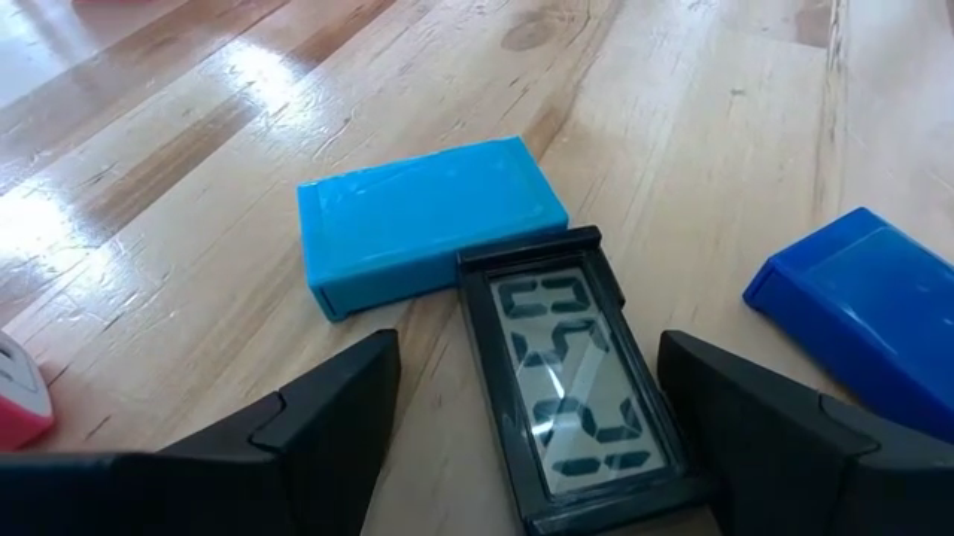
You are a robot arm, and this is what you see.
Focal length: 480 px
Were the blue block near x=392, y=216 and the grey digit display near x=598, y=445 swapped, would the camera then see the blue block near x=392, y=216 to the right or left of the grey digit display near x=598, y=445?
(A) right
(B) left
(A) right
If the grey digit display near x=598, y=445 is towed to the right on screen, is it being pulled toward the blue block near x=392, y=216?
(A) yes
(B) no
(B) no
